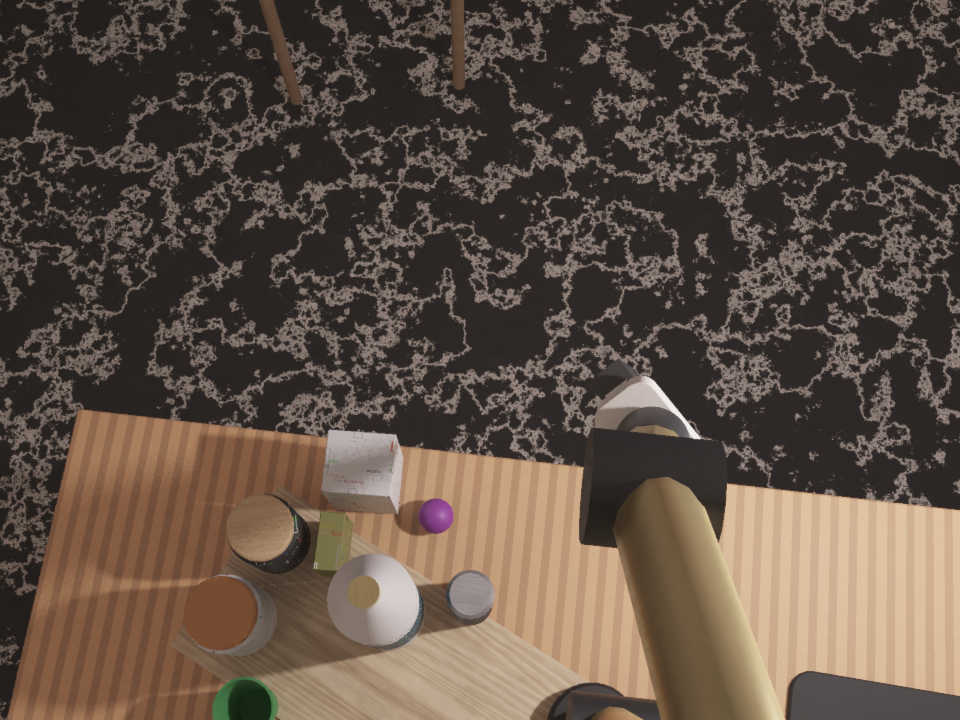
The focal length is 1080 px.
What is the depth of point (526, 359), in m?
2.33
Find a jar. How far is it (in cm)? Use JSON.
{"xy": [230, 615], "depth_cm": 118.1}
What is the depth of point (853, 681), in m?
1.27
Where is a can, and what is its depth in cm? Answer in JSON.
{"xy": [470, 597], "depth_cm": 117.4}
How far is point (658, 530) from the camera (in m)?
0.65
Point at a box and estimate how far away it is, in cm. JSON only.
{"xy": [332, 543], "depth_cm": 123.6}
